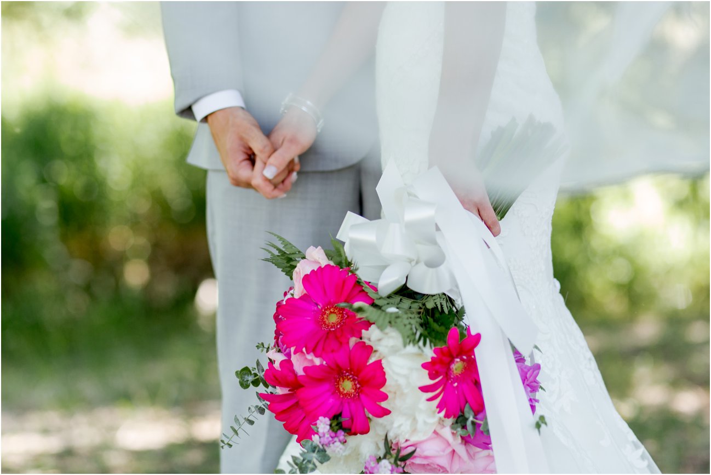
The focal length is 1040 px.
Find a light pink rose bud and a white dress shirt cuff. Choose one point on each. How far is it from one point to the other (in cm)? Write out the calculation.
Light pink rose bud: pixel (308, 267), depth ~ 107.3 cm
White dress shirt cuff: pixel (217, 103), depth ~ 146.6 cm
Offset in the image plane ~ 26.4 cm
Depth offset = 146.6 - 107.3 = 39.3 cm
Total distance = sqrt(offset in the image plane**2 + depth offset**2) = sqrt(26.4**2 + 39.3**2) = 47.3 cm
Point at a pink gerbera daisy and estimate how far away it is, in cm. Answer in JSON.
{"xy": [322, 312], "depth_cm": 102.6}
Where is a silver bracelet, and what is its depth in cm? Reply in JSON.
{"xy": [305, 108], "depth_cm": 143.2}
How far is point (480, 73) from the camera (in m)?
1.123
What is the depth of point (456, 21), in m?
1.118
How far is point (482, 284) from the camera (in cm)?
104.0
